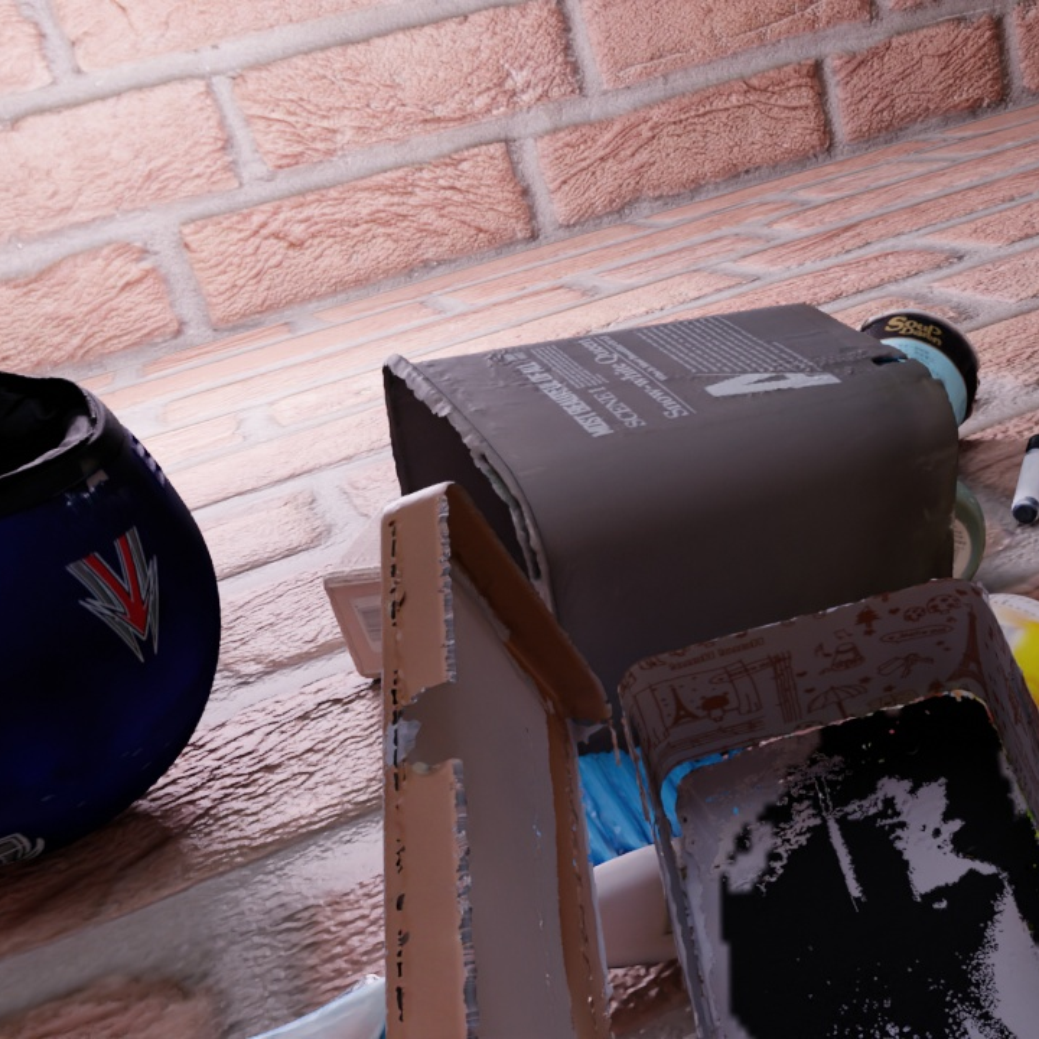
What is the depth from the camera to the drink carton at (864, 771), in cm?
54.5
